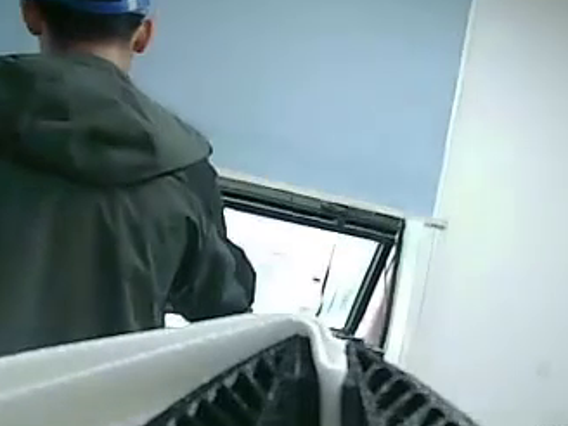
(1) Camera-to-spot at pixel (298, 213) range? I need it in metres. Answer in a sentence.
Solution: It's 2.39 m away.
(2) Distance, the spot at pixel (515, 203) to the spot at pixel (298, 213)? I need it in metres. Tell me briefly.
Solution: approx 0.83 m
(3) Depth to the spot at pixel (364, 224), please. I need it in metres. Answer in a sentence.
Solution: I'd say 2.46 m.
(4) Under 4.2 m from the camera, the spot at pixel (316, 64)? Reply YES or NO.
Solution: YES
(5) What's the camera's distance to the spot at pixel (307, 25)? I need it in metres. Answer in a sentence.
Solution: I'd estimate 2.43 m.
